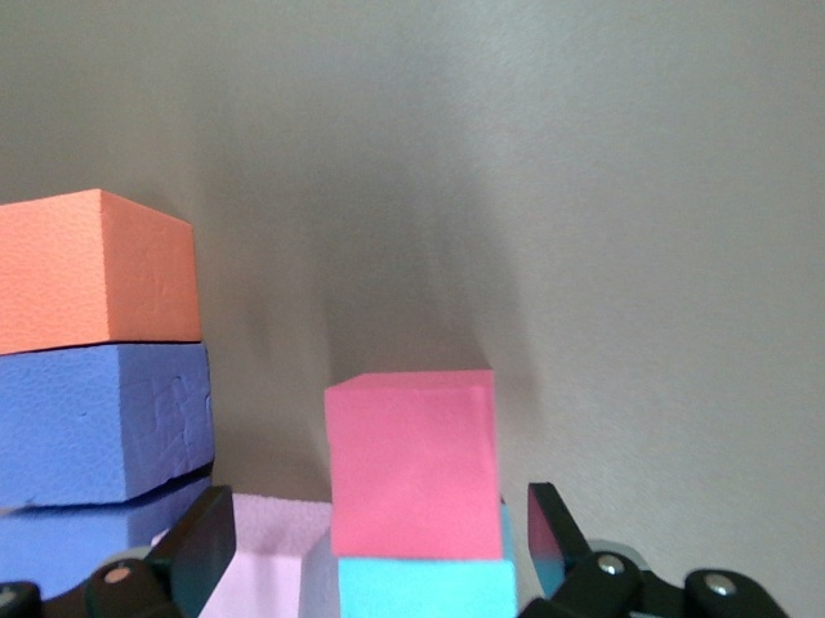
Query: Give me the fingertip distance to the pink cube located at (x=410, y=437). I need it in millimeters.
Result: ~21 mm
